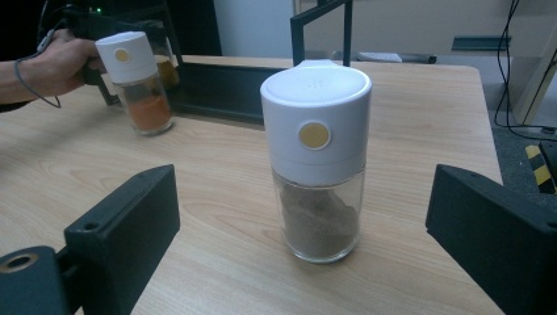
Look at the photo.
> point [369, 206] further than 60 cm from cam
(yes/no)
No
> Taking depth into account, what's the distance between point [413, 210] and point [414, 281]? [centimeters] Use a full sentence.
The vector from point [413, 210] to point [414, 281] has a length of 7.2 cm.
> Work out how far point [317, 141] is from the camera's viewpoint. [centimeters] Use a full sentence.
Relative to the camera, point [317, 141] sits at a depth of 15.0 cm.
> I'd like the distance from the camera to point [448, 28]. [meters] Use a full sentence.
Relative to the camera, point [448, 28] sits at a depth of 1.297 m.
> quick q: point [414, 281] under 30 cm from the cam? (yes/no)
Yes
